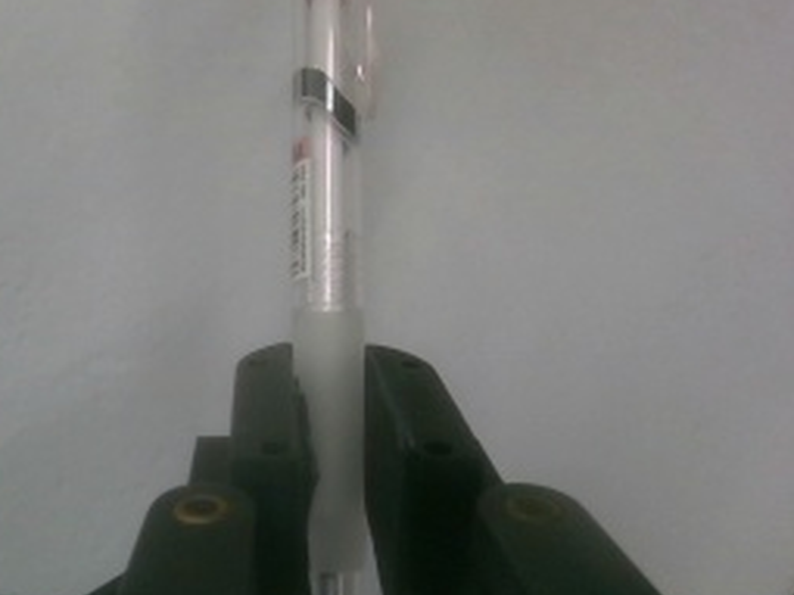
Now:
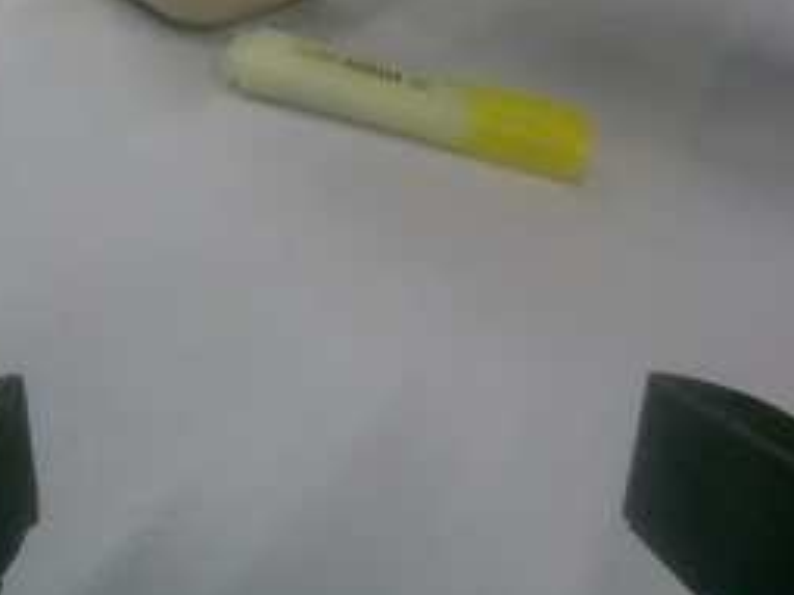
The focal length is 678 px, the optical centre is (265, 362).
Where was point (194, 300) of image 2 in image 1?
[123, 111]
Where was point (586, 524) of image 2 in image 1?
[524, 334]
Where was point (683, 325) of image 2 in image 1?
[652, 108]
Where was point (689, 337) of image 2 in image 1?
[656, 123]
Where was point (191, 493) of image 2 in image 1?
[137, 330]
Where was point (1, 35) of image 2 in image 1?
out of view
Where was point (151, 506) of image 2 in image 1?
[98, 346]
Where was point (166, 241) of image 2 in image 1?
[85, 36]
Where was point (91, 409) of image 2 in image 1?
[26, 248]
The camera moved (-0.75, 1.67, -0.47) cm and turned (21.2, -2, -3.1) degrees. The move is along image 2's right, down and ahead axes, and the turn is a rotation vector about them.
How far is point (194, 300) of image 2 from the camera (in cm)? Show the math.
Match in image 1: (123, 111)
Lens distortion: small
Corrected for the turn = (123, 111) rotated by (-21.2, 2, 3.1) degrees = (162, 367)
Shift in y = 367 - 300 = 67 px
Pixels from centre = 367 - 362 = 5 px
Depth = (focal length * move down - pixels from centre * move ahead) / shift = (678 * 1.67 - 5 * (-0.47)) / 67 = (1132.26 - (-2.35)) / 67 = 1134.61 / 67 = 16.9 cm
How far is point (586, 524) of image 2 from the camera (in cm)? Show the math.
Match in image 1: (524, 334)
Lens distortion: small
Corrected for the turn = (524, 334) rotated by (-21.2, 2, 3.1) degrees = (562, 611)
Shift in y = 611 - 524 = 87 px
Pixels from centre = 611 - 362 = 249 px
Depth = (focal length * move down - pixels from centre * move ahead) / shift = (678 * 1.67 - 249 * (-0.47)) / 87 = (1132.26 - (-117.03)) / 87 = 1249.29 / 87 = 14.4 cm
